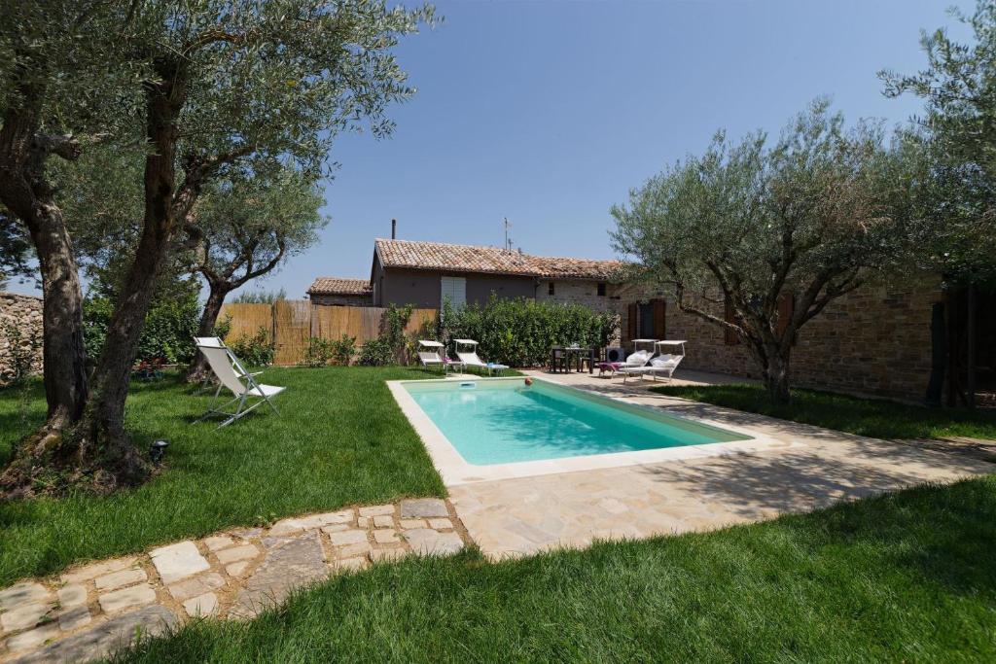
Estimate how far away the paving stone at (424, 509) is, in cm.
322.7
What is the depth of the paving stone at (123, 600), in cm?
209.4
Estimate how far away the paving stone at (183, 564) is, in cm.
243.8
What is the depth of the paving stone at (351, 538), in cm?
275.4
